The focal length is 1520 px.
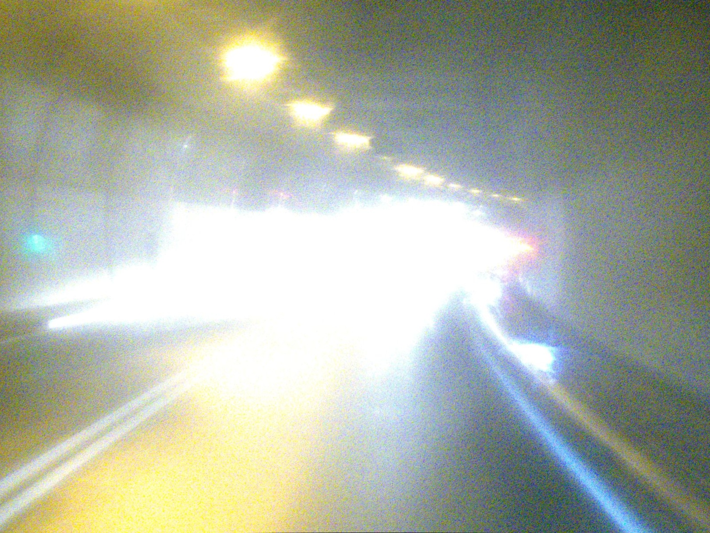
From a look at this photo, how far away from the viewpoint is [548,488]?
9235 mm

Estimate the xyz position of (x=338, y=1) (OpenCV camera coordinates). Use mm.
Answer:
(-240, -3866, 22317)

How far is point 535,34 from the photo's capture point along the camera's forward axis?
25.1 m

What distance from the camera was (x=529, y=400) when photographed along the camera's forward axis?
14.6 metres

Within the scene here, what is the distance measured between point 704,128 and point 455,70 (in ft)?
55.4

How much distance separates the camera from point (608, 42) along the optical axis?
19772mm

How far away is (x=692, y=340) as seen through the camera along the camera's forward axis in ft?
47.5

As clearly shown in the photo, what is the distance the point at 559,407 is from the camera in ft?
46.2

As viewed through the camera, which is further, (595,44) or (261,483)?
(595,44)

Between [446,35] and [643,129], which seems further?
[446,35]

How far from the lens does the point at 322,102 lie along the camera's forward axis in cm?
3836

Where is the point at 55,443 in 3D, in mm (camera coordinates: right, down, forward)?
(-2045, 1195, 10402)

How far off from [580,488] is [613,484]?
23 centimetres

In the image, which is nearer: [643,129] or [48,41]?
[643,129]

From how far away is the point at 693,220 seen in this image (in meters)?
15.4

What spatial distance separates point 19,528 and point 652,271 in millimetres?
10994

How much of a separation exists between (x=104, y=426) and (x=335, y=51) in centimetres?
1690

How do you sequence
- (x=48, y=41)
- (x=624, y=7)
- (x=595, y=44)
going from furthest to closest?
1. (x=48, y=41)
2. (x=595, y=44)
3. (x=624, y=7)

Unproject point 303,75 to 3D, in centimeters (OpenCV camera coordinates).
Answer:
(-107, -394, 3158)

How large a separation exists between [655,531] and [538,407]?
613 cm

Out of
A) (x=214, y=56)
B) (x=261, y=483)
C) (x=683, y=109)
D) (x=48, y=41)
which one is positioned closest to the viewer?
(x=261, y=483)

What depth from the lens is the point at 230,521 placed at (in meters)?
8.15

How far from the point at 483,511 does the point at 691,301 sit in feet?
22.5
